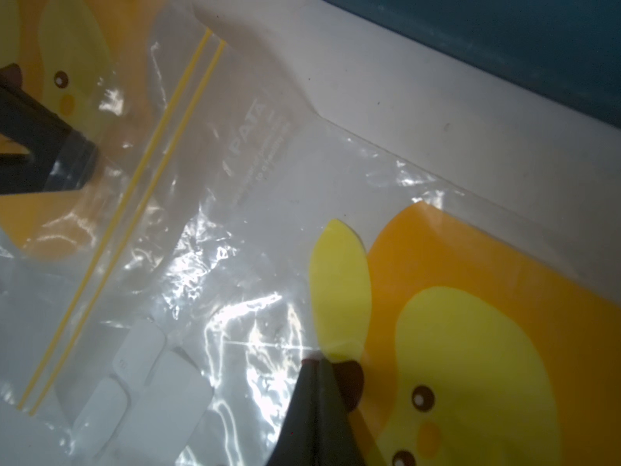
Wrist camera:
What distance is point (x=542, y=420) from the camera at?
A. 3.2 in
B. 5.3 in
A

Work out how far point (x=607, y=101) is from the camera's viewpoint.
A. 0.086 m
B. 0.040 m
A

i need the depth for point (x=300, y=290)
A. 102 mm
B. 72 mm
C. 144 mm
A

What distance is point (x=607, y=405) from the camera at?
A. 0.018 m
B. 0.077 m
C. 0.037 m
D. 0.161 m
B

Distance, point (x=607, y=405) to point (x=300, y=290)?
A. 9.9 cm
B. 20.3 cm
A

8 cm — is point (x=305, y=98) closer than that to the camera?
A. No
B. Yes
A

